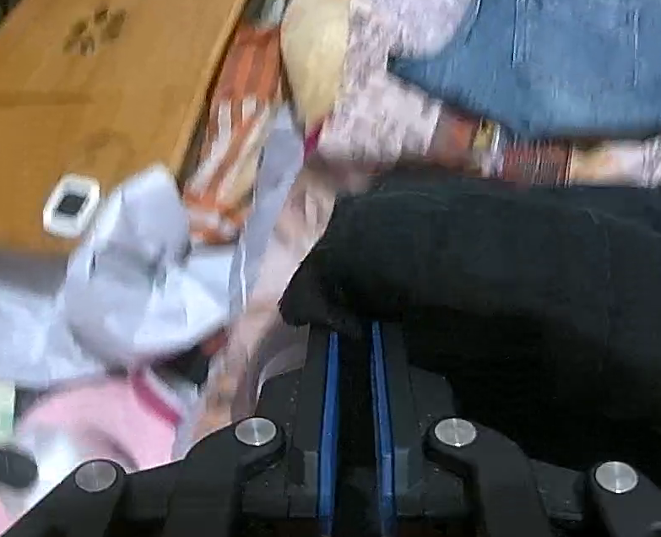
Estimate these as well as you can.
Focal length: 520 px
### Estimate how far from the lens the spot at column 58, row 242 is. Tell me briefly.
Roughly 0.341m.

### I need to know: is the spot at column 447, row 0 nearer the camera than the spot at column 40, row 247 is?
No

### distance from camera to the spot at column 603, row 409? Tell me briefly.
About 0.120m.

### Along the viewing direction, how far away is the spot at column 640, row 70? Tell me briefly.
I'd say 0.341m.

### Nearer to camera: the spot at column 266, row 343, or the spot at column 494, row 475? Tell me briefly.
The spot at column 494, row 475 is closer to the camera.

